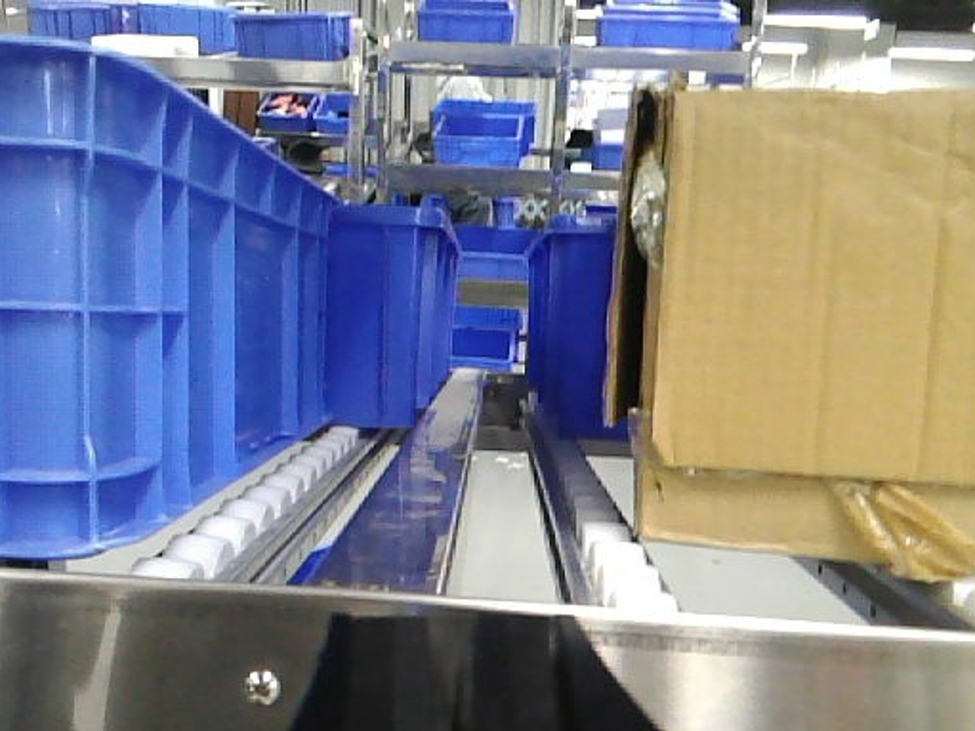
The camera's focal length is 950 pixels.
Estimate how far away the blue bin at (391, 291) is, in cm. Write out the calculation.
Real size ≈ 17.2 cm
Endpoints: (385, 425), (395, 206)
Apparent size = √((395 − 385)² + (425 − 206)²) = 219 px
Depth = focal length × real size ÷ apparent size = 950 × 17.2 ÷ 219 = 74.6 cm
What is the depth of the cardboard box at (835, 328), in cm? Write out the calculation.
Real size ≈ 19.5 cm
Endpoints: (835, 94), (835, 558)
Apparent size = 558 − 94 = 464 px
Depth = focal length × real size ÷ apparent size = 950 × 19.5 ÷ 464 = 39.9 cm
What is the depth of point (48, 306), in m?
0.30
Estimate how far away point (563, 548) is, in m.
0.47
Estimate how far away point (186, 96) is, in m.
0.36
